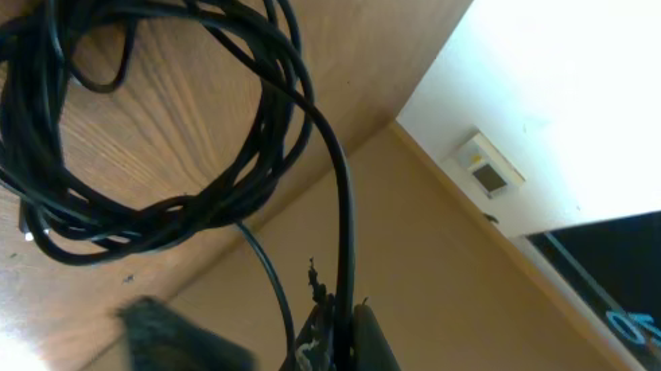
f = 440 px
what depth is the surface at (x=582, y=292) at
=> The distance from the camera to the surface at (x=582, y=292) is 90.7 cm.
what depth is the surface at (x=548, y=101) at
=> The distance from the camera to the surface at (x=548, y=101) is 57.9 cm.
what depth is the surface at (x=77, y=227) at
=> The distance from the camera to the surface at (x=77, y=227) is 16.7 cm.
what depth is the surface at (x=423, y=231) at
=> The distance from the camera to the surface at (x=423, y=231) is 94.2 cm.
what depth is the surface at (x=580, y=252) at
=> The distance from the camera to the surface at (x=580, y=252) is 80.8 cm.
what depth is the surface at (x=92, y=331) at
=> The distance from the camera to the surface at (x=92, y=331) is 59.8 cm.
